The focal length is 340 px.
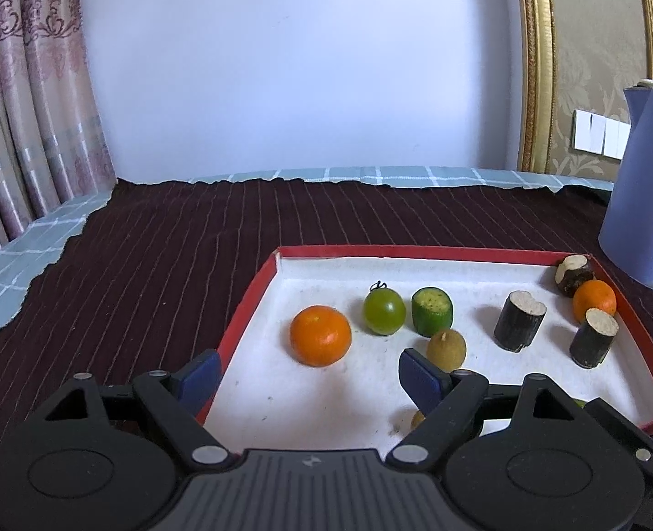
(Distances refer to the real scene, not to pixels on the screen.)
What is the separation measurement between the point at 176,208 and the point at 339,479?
20.13 inches

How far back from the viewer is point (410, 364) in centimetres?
12.1

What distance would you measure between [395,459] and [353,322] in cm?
20.7

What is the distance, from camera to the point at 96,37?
71.1 cm

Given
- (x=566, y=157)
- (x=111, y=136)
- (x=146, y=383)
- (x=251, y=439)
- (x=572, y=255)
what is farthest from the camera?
(x=111, y=136)

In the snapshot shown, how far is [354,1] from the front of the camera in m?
0.605

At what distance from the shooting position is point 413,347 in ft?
0.791

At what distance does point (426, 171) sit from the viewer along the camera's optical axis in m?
0.567

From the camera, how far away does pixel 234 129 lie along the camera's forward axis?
84.4cm

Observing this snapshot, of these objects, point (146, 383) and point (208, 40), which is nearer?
point (146, 383)

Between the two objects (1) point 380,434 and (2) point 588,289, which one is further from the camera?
(2) point 588,289

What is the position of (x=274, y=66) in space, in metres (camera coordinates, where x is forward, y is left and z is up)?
(0.730, 0.122, 0.490)

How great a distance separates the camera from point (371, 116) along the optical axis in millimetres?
763

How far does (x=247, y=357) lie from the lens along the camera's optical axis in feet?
0.760

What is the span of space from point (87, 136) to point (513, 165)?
4.120ft

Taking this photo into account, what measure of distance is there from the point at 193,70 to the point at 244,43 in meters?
0.166

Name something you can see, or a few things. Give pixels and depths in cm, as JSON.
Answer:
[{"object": "dark striped cloth", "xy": [154, 264], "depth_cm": 35.9}, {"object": "red-rimmed white tray", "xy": [245, 321], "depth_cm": 24.1}, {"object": "green tomato", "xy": [384, 311], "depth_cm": 24.0}, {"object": "brown round fruit", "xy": [446, 349], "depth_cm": 19.4}]

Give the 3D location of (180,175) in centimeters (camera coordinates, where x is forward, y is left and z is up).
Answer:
(95.2, 44.3, 27.6)
